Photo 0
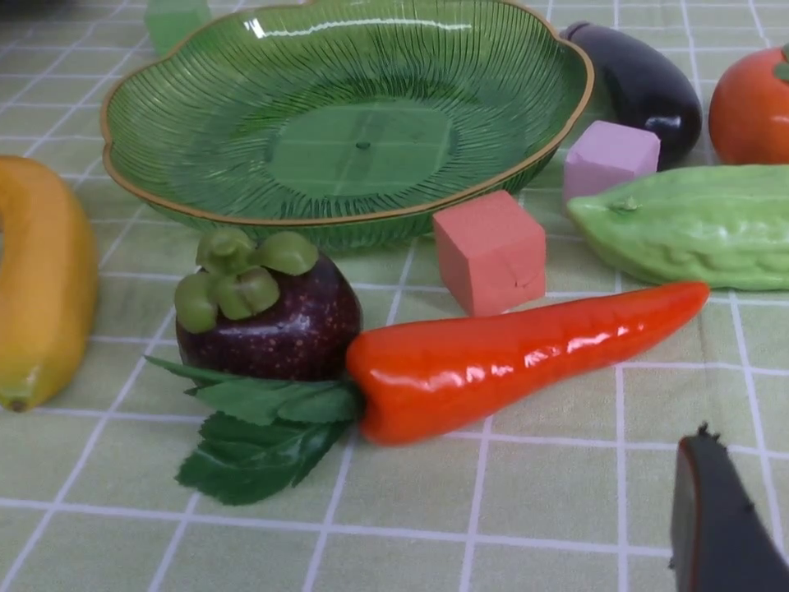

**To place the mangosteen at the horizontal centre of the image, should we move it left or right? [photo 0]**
Right

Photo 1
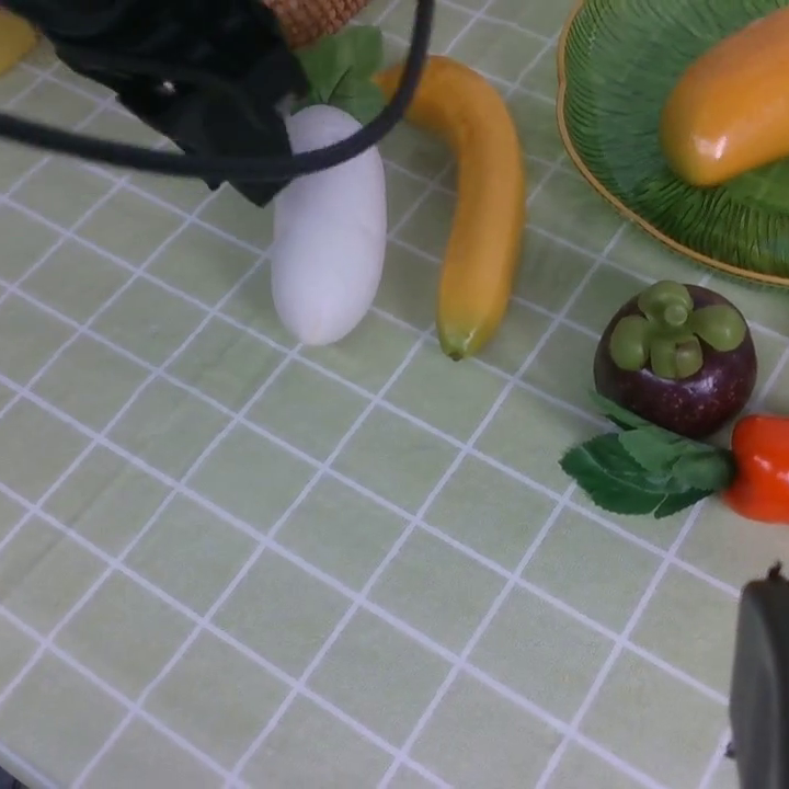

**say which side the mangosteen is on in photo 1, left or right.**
Right

